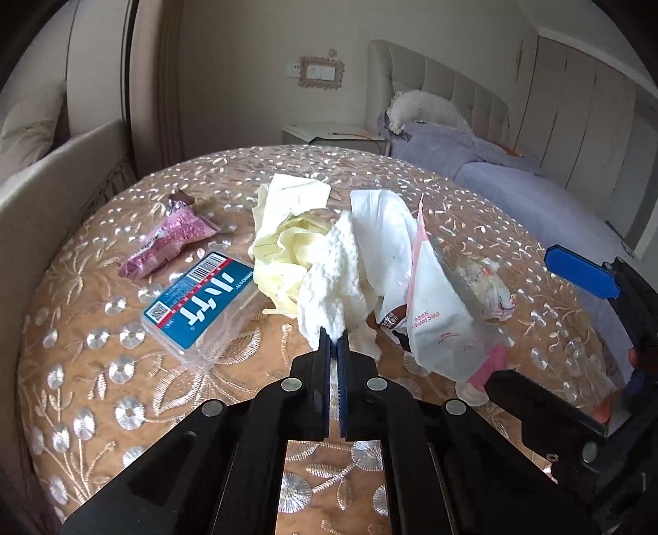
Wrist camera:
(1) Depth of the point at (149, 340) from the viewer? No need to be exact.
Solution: 148 millimeters
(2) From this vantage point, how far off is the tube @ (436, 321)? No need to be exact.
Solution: 116 millimeters
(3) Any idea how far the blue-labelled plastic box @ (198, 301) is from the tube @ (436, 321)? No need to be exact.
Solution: 139 millimeters
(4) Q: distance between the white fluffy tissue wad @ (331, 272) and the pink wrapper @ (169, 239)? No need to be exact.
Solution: 167 millimeters
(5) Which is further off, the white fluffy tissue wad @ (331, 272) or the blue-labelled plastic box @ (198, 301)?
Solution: the blue-labelled plastic box
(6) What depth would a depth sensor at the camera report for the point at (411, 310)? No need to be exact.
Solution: 126 millimeters
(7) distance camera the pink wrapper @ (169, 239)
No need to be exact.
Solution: 194 millimeters
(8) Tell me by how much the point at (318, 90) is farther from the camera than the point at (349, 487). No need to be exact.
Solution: 1064 millimeters
